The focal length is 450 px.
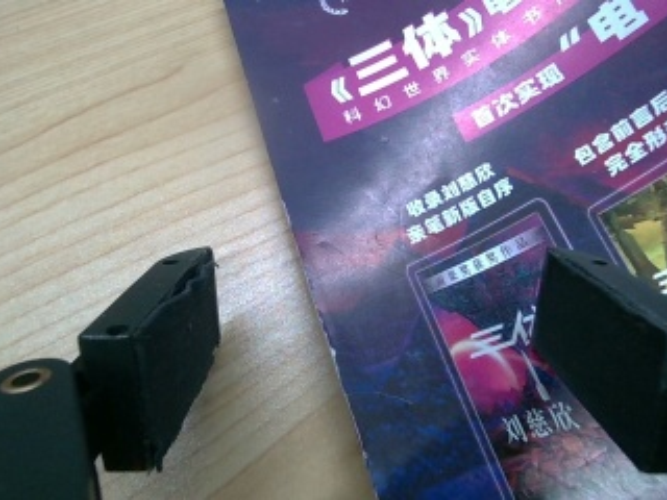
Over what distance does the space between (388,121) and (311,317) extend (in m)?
0.059

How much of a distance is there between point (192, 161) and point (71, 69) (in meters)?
0.058

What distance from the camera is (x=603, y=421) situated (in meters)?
0.073

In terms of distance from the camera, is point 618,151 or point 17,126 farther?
point 17,126

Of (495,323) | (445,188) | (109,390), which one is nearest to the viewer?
(109,390)

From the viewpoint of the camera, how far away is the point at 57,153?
131mm

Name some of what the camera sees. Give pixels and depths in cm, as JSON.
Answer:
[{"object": "table", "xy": [78, 157], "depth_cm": 13.1}]

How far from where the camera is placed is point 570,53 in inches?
4.73

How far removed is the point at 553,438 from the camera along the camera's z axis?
88mm

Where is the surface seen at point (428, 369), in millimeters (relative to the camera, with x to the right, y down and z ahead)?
(21, 27, 100)

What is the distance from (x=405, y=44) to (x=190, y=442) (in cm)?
12.2

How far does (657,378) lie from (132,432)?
0.074 metres

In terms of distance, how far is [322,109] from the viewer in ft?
0.438

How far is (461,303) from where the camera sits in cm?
10.2

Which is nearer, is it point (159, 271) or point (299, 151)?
point (159, 271)

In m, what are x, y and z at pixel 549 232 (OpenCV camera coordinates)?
(0.048, -0.004, 0.101)

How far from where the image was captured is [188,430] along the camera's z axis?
9.8cm

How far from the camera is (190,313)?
0.078 meters
